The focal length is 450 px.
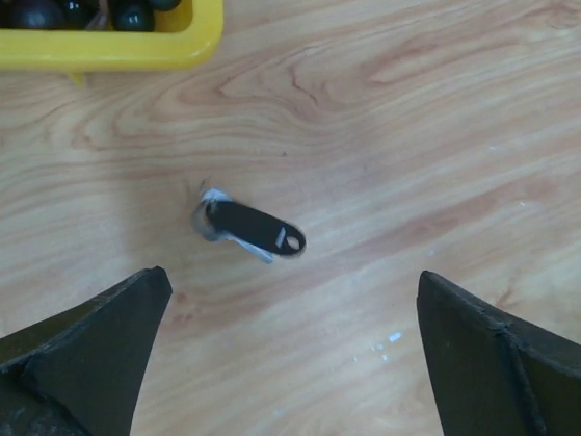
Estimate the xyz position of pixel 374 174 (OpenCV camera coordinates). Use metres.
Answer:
(0.048, -0.025, 0.256)

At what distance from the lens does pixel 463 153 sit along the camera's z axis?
10.53 inches

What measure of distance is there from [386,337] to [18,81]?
23.4 centimetres

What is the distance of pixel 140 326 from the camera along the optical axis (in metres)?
0.129

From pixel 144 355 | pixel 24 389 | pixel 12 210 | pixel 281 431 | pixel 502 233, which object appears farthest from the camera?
pixel 502 233

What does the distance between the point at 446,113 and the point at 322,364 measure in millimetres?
162

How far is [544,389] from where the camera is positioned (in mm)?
75

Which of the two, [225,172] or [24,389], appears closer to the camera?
[24,389]

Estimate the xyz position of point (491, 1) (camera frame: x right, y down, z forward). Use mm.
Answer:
(120, -129, 269)

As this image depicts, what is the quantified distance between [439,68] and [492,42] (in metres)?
0.039

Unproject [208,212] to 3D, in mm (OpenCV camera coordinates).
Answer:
(-42, -3, 232)

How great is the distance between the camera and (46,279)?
220 mm

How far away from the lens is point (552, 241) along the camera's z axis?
28.4 cm

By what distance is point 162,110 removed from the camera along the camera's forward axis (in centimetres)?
23.0

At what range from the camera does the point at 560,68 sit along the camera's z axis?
0.281 meters

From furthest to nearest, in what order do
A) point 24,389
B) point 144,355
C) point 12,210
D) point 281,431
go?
point 281,431, point 12,210, point 144,355, point 24,389

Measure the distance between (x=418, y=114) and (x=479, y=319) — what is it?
0.596 ft

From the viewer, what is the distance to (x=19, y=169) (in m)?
0.216

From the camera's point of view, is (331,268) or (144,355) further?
(331,268)

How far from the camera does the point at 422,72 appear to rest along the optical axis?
0.260 meters

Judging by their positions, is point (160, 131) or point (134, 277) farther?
point (160, 131)

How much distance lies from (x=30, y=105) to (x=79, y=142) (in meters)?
0.027

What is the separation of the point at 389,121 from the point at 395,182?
3.5cm
